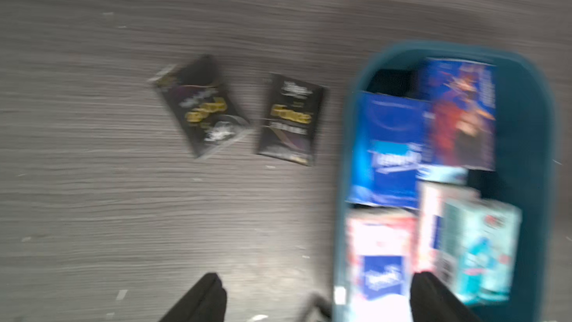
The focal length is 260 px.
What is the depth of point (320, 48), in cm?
23.3
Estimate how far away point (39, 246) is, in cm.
20.2
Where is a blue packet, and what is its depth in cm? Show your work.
Position in the image: (388, 150)
Opposite edges: (354, 147), (421, 154)
Size in the image = sqrt((421 - 354)**2 + (154 - 147)**2) = 67 px
Real size ~ 4.9 cm
Depth = focal length * real size / size in the image = 260 * 4.9 / 67 = 19.0 cm
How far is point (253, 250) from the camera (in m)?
0.23
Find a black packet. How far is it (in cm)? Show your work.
Position in the image: (192, 88)
Opposite edges: (176, 118), (227, 88)
Size in the image = sqrt((227 - 176)**2 + (118 - 88)**2) = 59 px
Real size ~ 4.4 cm
Depth = focal length * real size / size in the image = 260 * 4.4 / 59 = 19.4 cm
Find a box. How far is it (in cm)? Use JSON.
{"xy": [458, 88], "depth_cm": 18.8}
